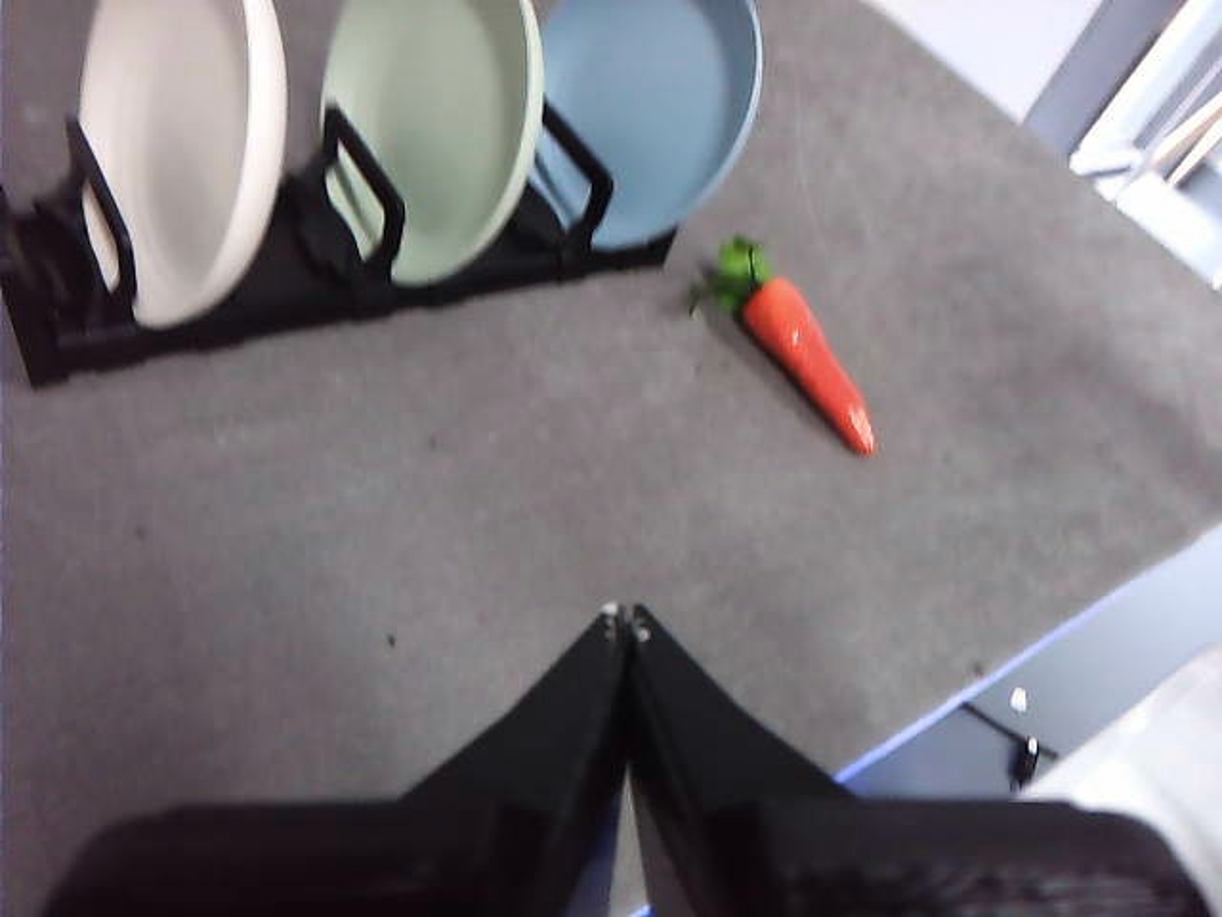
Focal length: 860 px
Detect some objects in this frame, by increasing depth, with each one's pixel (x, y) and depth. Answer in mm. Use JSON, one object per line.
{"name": "white plate", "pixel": [184, 102], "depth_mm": 442}
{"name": "white plate", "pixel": [447, 96], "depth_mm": 512}
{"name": "black dish rack", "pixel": [308, 270], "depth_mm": 520}
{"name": "blue plate", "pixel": [665, 92], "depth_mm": 574}
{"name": "orange toy carrot", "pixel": [774, 310], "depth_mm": 590}

